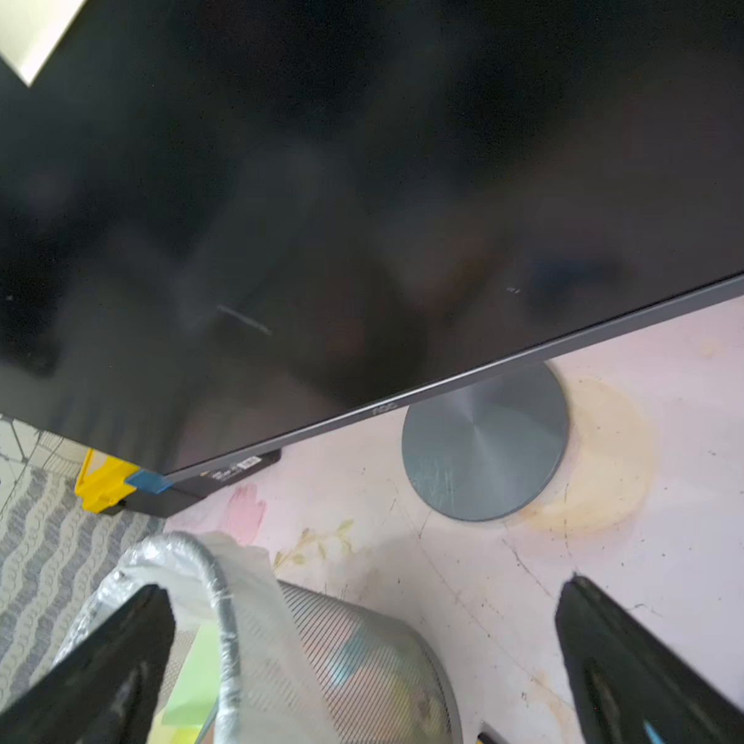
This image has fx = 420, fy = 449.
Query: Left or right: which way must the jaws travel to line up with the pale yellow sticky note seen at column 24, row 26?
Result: left
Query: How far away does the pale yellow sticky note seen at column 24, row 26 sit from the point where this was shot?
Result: 13.9 centimetres
